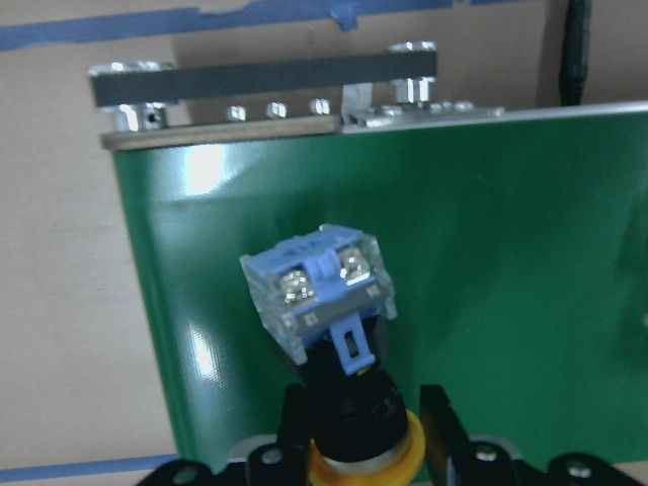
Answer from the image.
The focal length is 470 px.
<question>camera to pixel (522, 310) distance pls</question>
<answer>6.9 inches.</answer>
<question>distance camera pixel (555, 258)</question>
<answer>6.7 inches.</answer>
<question>From the camera, how far is pixel (260, 159)?</question>
<answer>6.1 inches.</answer>
<question>Estimate how far from the lens pixel (400, 243) is.</question>
<answer>6.5 inches.</answer>
